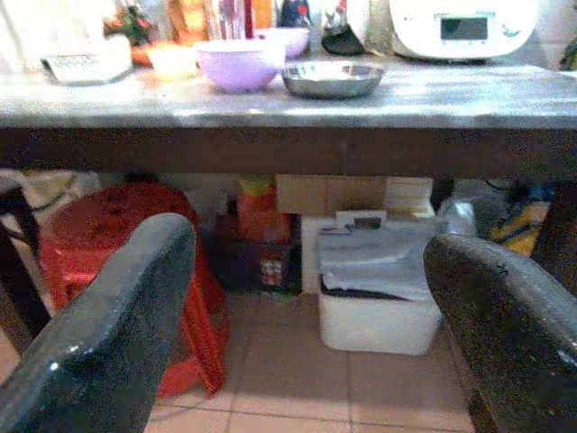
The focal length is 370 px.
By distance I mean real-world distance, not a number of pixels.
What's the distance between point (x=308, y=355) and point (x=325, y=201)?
About 42.8 centimeters, straight-line.
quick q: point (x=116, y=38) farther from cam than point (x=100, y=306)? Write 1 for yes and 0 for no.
1
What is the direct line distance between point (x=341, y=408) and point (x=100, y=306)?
That's roughly 94.1 centimeters.
